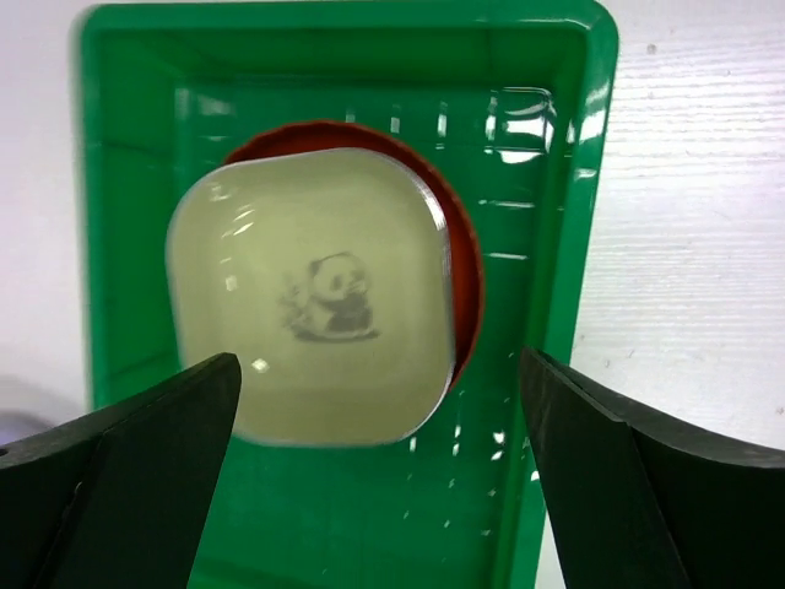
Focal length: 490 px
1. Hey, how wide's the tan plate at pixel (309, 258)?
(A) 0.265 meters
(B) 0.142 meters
(B) 0.142 meters
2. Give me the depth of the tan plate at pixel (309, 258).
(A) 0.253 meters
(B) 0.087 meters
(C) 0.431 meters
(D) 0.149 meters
(A) 0.253 meters
